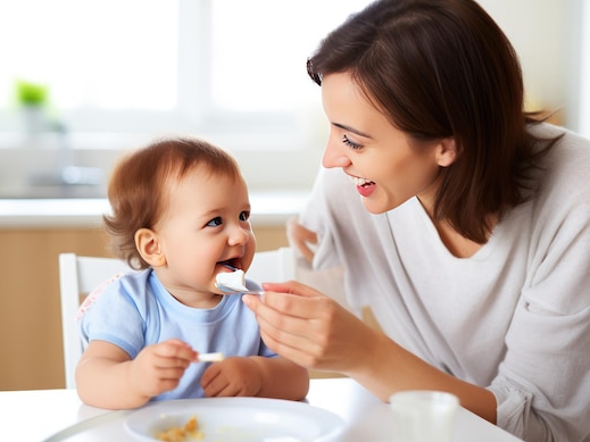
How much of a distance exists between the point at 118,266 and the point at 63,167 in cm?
162

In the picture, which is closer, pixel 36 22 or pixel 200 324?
pixel 200 324

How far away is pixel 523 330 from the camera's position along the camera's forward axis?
140 centimetres

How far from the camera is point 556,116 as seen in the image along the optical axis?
318cm

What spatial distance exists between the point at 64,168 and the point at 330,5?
119cm

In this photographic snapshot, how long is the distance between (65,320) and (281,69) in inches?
84.7

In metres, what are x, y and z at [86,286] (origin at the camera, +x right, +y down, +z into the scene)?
(-0.36, 0.11, 1.53)

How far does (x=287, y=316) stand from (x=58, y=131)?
84.7 inches

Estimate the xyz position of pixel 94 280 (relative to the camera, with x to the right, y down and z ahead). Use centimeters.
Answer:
(-34, 10, 153)

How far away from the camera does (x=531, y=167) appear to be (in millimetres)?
1489

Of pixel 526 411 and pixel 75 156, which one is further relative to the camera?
pixel 75 156

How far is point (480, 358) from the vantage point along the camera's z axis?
63.5 inches

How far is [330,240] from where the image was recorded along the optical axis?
5.65 ft

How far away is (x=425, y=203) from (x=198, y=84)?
1.94m

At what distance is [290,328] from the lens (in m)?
1.12

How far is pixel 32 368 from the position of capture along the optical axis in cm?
241

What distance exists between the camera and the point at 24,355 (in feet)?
7.89

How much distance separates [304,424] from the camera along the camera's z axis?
102 cm

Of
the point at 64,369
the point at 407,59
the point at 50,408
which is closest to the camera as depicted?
the point at 50,408

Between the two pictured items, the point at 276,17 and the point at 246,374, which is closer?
the point at 246,374

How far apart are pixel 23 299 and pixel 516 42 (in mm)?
1982

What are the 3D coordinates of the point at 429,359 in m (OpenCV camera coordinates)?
(0.25, 0.26, 1.70)

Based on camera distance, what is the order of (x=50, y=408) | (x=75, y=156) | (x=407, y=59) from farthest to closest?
(x=75, y=156) > (x=407, y=59) > (x=50, y=408)
